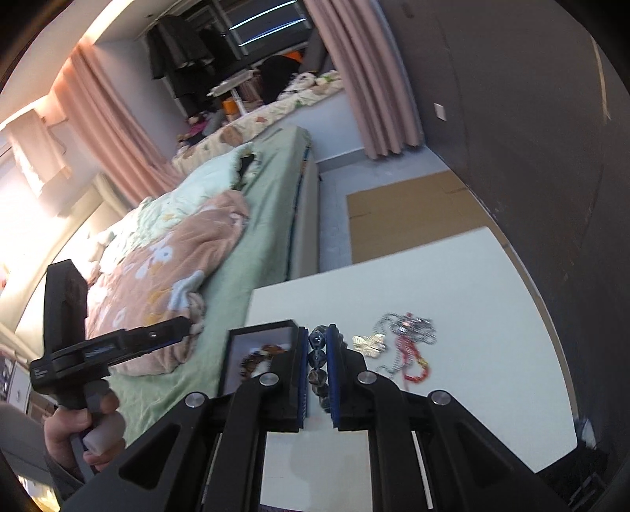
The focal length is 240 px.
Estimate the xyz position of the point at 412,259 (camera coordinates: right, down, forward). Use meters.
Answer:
(0.155, -0.016, 0.363)

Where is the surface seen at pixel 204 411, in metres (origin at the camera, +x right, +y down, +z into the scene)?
(-0.032, 0.041, 0.056)

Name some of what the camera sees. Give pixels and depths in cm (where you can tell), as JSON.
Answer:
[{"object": "dark bead bracelet", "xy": [317, 364]}, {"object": "white table", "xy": [453, 292], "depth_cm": 29.6}]

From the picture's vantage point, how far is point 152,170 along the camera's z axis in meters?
1.61

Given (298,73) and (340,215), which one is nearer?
(340,215)

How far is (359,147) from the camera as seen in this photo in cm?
164.2

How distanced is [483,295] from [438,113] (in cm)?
128.0

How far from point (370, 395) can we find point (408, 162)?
5.605ft

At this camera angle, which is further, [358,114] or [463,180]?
[358,114]

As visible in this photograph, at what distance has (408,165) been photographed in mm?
1433

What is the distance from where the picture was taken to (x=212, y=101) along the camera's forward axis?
74.52 inches

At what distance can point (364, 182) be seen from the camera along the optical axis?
58.51 inches

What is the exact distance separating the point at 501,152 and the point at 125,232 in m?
1.95

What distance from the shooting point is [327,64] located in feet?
4.25

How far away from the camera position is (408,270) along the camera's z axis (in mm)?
354

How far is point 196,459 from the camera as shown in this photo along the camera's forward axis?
42 mm

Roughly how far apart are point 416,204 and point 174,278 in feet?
3.69

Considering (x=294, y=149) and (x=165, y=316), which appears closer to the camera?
(x=165, y=316)
